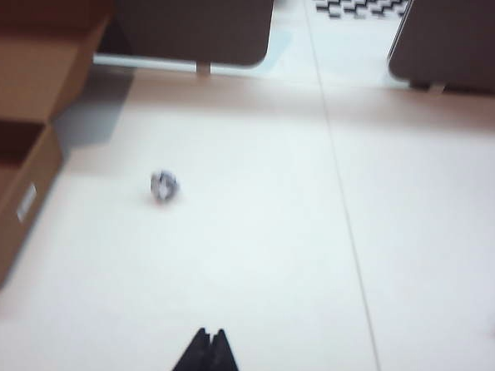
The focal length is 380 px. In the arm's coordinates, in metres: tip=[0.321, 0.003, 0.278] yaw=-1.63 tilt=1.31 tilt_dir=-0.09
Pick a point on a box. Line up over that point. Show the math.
Box: at (16, 208)
Going straight down, the gripper lands: below the picture
Error right in the picture ≈ -0.203 m
Error up in the picture ≈ 0.203 m
Picture right, in the arm's axes = (cos(yaw), sin(yaw)) = (cos(-1.63), sin(-1.63)) = (-0.059, -0.998)
Picture up, in the arm's axes = (-sin(yaw), cos(yaw)) = (0.998, -0.059)
Move = error right × picture right + error up × picture up = -0.203 × (-0.059, -0.998) + 0.203 × (0.998, -0.059) = (0.215, 0.191) m
Target = tip + move = (0.321, 0.003) + (0.215, 0.191) = (0.536, 0.194) m
Length of the move = √(0.215² + 0.191²) = 0.288 m
Already lined up (within 0.02 m)? 0.288 ≥ 0.02, so no
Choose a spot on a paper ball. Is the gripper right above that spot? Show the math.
Paper ball: at (163, 185)
Going straight down, the gripper lands: below the picture
Error right in the picture ≈ -0.073 m
Error up in the picture ≈ 0.268 m
Picture right, in the arm's axes = (cos(yaw), sin(yaw)) = (cos(-1.63), sin(-1.63)) = (-0.059, -0.998)
Picture up, in the arm's axes = (-sin(yaw), cos(yaw)) = (0.998, -0.059)
Move = error right × picture right + error up × picture up = -0.073 × (-0.059, -0.998) + 0.268 × (0.998, -0.059) = (0.272, 0.057) m
Target = tip + move = (0.321, 0.003) + (0.272, 0.057) = (0.593, 0.060) m
Length of the move = √(0.272² + 0.057²) = 0.278 m
Lined up (within 0.02 m)? 0.278 ≥ 0.02, so no
